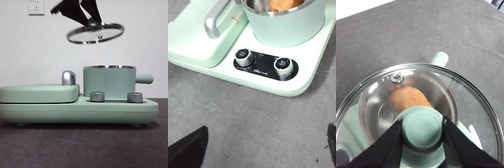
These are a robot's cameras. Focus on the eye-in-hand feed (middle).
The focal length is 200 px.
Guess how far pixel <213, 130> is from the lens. 0.398 metres.
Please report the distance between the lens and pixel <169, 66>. 0.535 metres.
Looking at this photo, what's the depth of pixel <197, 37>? 0.429 metres.
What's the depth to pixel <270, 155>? 0.340 metres.
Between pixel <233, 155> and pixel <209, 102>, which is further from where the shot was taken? Pixel <209, 102>.
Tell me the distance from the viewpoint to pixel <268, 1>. 0.396 metres.
